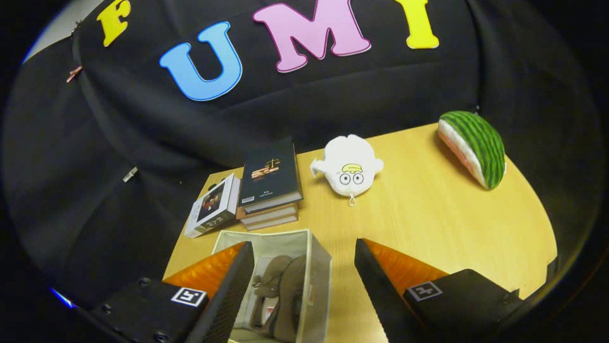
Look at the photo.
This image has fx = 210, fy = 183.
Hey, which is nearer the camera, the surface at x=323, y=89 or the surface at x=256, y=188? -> The surface at x=256, y=188.
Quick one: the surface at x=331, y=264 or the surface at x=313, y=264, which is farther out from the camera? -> The surface at x=331, y=264.
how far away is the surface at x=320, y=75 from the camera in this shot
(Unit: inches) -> Around 26 in.
